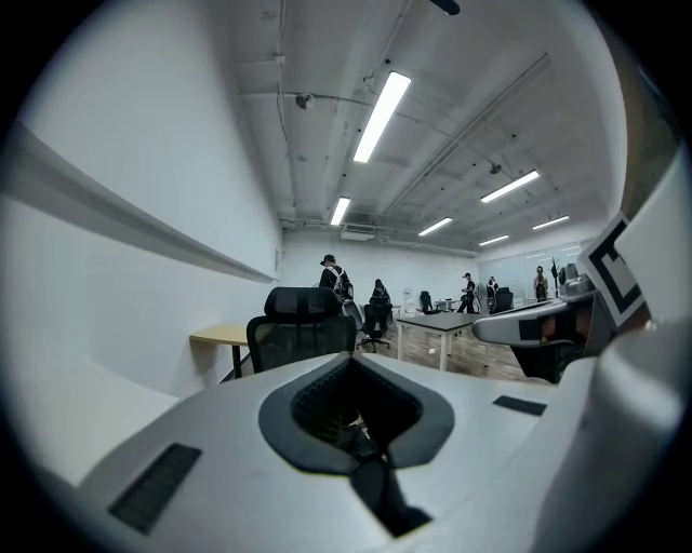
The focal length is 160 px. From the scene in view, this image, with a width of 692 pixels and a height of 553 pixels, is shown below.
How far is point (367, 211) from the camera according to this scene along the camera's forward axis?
421.0cm

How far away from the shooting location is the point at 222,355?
1.447m

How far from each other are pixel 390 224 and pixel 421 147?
275.4 cm

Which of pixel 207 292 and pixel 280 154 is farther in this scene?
pixel 280 154

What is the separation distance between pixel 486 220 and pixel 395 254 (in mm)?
3523

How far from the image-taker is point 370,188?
3.259m

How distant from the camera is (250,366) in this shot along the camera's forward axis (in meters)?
1.918

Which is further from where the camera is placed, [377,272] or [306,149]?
[377,272]

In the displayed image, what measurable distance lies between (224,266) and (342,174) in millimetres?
2563

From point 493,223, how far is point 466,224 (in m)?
1.121

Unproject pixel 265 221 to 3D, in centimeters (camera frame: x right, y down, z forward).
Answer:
(-147.4, -99.2, 274.7)

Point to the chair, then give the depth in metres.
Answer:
(301, 323), 0.730 metres

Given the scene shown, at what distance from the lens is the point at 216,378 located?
125.5 cm

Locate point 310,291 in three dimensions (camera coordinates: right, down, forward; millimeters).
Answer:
(-174, 78, 803)

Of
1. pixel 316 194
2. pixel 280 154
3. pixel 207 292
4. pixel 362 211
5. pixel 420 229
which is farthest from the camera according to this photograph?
pixel 420 229

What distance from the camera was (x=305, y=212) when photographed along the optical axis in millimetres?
3979

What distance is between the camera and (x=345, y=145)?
2001 mm

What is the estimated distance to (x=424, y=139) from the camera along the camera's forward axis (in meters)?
1.947
